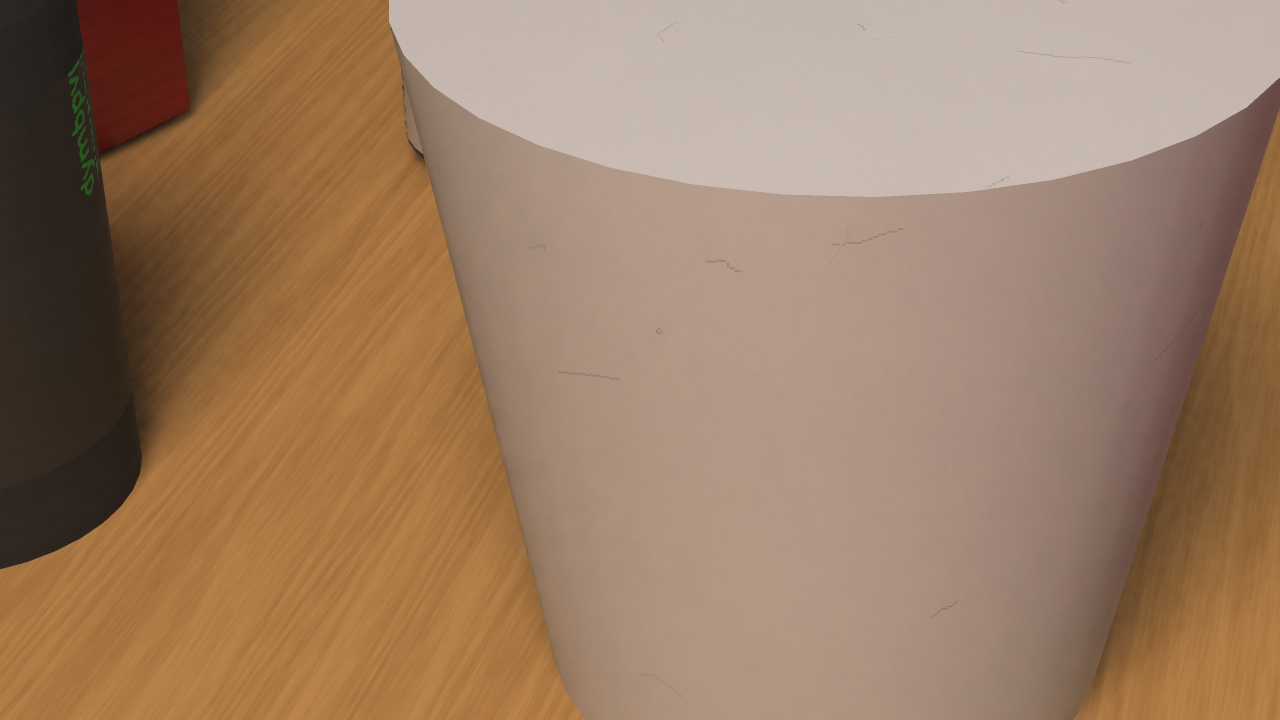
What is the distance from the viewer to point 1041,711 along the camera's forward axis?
35.7cm

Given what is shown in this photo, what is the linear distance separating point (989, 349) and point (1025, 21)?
48mm

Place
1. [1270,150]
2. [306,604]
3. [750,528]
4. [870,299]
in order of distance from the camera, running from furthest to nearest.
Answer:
1. [1270,150]
2. [306,604]
3. [750,528]
4. [870,299]

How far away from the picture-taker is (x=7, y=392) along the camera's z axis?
1.287ft

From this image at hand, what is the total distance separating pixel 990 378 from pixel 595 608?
0.238 ft

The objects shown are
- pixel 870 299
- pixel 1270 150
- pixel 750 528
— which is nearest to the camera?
pixel 870 299

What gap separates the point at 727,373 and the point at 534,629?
0.327ft

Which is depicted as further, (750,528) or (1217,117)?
(750,528)

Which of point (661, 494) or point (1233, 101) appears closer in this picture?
point (1233, 101)

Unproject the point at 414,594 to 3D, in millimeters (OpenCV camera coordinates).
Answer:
(-36, 37, 399)

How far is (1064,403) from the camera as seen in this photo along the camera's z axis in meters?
0.312

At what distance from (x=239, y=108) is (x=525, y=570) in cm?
18.2

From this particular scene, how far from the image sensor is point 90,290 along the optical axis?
40.0 cm

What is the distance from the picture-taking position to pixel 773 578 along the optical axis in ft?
1.067

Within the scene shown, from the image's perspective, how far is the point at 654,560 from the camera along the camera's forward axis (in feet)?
1.088

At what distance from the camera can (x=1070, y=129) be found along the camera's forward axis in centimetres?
29.7

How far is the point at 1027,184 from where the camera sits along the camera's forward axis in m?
0.285

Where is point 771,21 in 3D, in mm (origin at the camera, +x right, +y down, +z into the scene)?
(17, -43, 324)

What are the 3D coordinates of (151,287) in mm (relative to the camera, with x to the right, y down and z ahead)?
(-93, -14, 483)

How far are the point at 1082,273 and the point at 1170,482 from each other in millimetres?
133

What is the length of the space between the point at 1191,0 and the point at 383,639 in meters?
0.155

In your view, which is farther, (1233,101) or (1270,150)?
(1270,150)

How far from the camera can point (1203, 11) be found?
1.064 feet
